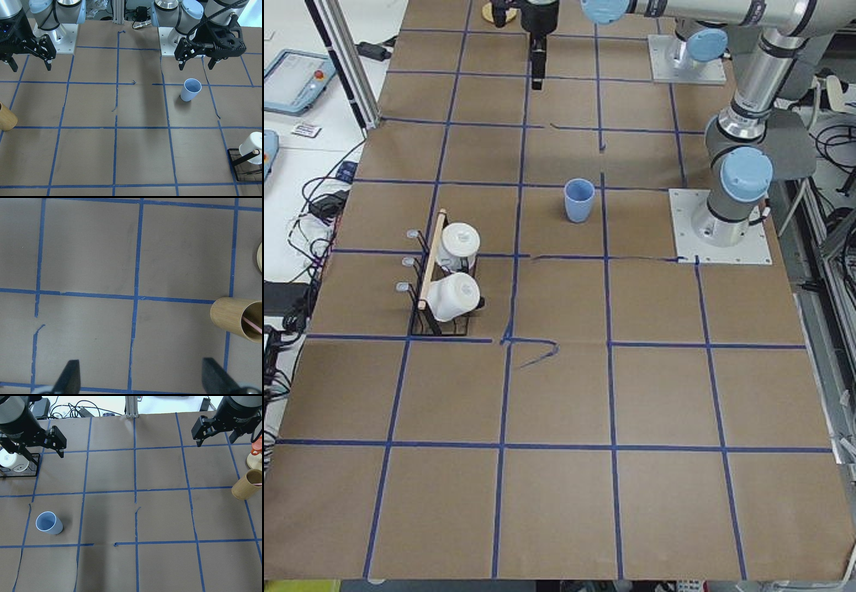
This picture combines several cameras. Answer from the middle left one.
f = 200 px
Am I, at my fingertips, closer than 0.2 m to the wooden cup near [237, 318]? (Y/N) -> N
